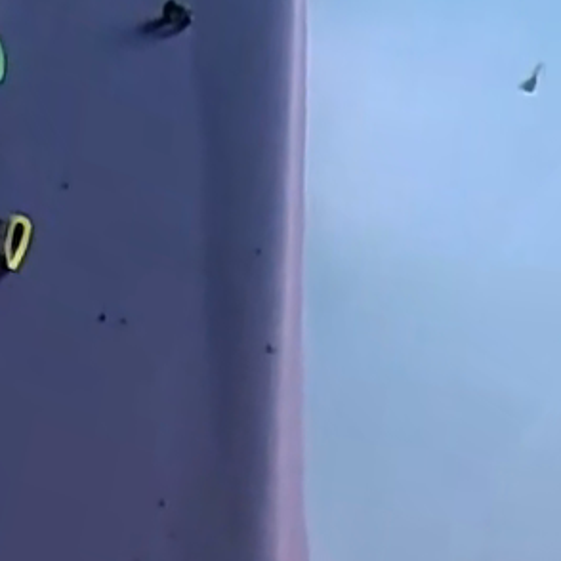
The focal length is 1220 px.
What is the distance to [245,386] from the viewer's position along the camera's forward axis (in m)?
0.399

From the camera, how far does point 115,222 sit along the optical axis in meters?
0.437

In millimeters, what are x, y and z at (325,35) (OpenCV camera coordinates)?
(62, -339, 1696)

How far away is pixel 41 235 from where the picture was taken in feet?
1.419

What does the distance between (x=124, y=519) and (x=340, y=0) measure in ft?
4.568

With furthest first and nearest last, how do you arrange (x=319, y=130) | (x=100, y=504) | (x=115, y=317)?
(x=319, y=130), (x=115, y=317), (x=100, y=504)

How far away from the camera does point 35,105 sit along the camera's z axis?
475 millimetres

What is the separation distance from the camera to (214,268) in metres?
0.424

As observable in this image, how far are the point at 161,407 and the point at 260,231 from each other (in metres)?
0.076

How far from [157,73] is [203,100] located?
0.024 metres

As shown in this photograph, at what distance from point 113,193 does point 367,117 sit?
136.1 centimetres

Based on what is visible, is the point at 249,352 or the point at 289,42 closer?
the point at 249,352

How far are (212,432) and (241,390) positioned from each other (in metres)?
0.018

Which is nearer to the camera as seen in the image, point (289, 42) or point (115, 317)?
point (115, 317)

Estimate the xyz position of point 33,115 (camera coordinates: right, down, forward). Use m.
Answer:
(-0.094, -0.063, 0.472)

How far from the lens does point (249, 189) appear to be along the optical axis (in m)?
0.444

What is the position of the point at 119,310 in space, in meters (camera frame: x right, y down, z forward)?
(-0.054, 0.010, 0.417)

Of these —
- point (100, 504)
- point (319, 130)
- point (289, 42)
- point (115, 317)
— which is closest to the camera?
point (100, 504)

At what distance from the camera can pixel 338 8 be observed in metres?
1.687

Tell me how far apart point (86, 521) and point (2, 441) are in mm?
41

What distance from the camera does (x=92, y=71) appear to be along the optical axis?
488 millimetres

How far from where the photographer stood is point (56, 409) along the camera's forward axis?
395 mm
